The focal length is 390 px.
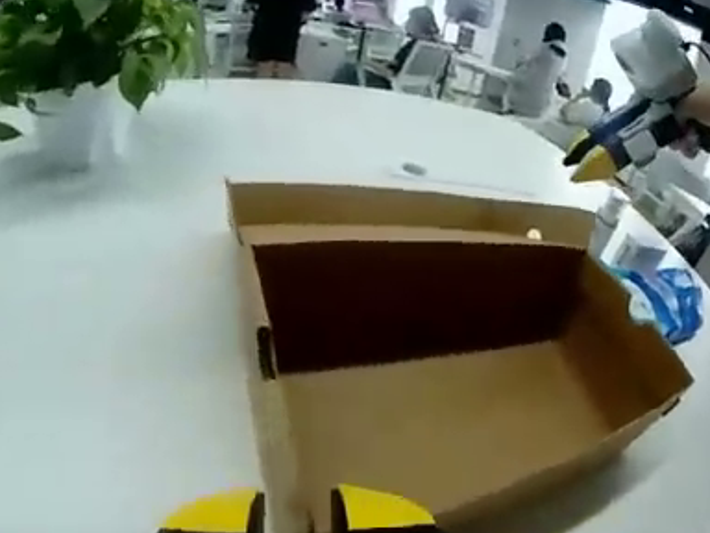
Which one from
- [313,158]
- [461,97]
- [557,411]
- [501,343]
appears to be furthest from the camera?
[461,97]

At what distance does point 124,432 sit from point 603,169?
0.44m

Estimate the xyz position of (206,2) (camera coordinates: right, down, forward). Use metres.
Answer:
(-2.093, -4.239, 4.783)

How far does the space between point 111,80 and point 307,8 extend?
2502mm

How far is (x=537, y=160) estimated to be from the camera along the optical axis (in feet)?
2.79

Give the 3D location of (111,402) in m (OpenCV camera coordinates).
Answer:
(-0.152, 0.083, 0.199)

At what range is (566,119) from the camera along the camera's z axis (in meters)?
2.58

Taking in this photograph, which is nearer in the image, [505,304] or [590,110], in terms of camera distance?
[505,304]

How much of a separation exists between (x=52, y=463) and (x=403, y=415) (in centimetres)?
22.6

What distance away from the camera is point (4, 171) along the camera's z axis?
16.27 inches

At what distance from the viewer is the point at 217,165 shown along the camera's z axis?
1.579 feet

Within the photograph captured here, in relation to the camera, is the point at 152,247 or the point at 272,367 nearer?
the point at 272,367

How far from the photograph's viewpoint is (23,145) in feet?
1.62

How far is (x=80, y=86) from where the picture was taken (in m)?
0.34

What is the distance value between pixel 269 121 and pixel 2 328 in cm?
55.1

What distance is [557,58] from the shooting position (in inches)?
111.05

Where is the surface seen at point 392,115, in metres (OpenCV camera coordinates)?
(0.092, -0.340, 0.835)

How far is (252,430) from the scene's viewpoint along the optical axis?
21.1 centimetres

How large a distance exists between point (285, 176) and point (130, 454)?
14.85 inches

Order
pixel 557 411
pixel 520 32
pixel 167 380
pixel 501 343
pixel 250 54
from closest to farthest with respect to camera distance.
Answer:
pixel 167 380
pixel 557 411
pixel 501 343
pixel 250 54
pixel 520 32

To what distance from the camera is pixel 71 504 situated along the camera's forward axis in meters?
0.14

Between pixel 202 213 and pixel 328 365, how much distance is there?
224 millimetres

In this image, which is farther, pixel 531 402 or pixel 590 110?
pixel 590 110
